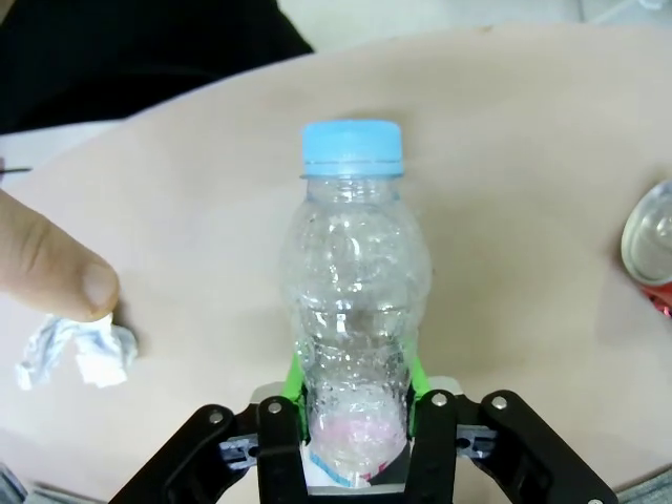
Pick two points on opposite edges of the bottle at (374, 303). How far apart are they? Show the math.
Physical size ≈ 4.2 cm
Edges: (286, 303), (424, 303)
Size in the image = 424 − 286 = 138 px
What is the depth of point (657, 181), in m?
0.126
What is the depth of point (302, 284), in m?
0.108
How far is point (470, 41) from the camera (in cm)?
12.7
